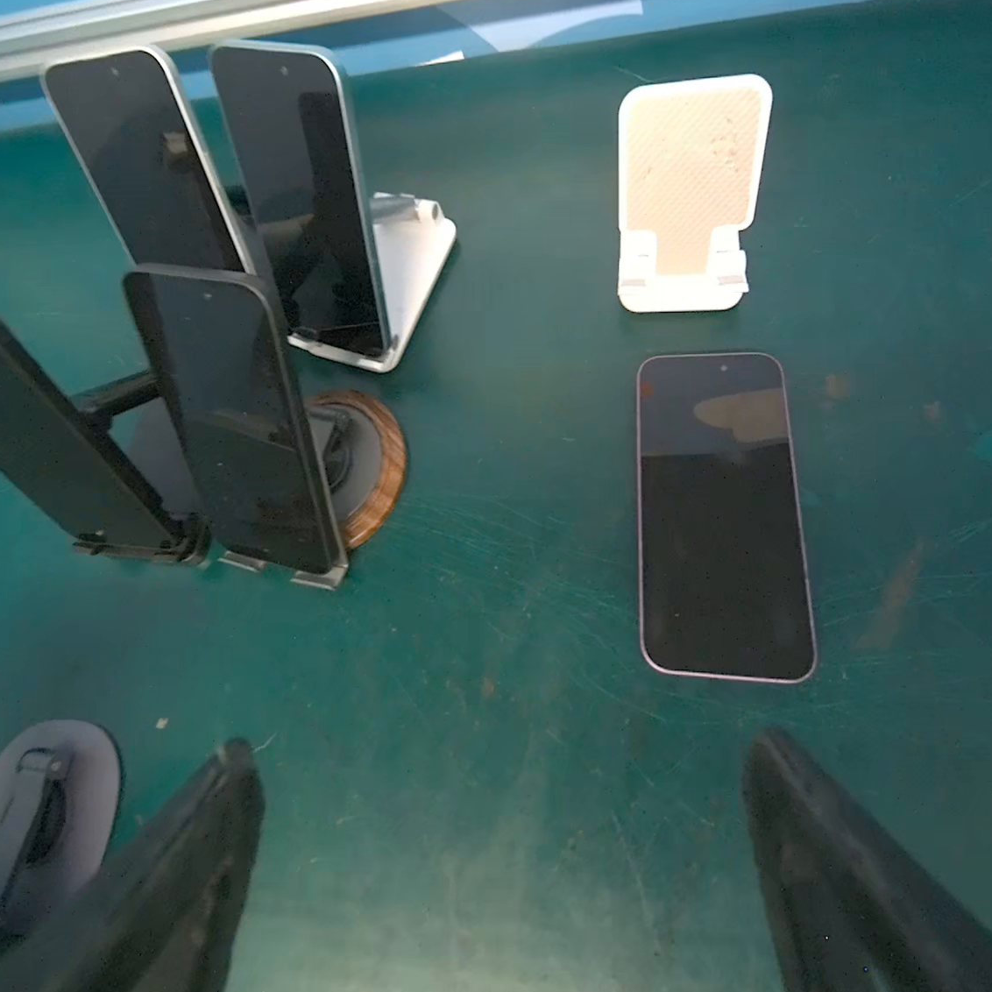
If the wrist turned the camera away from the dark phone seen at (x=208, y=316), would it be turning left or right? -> right
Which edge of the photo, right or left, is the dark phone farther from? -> right
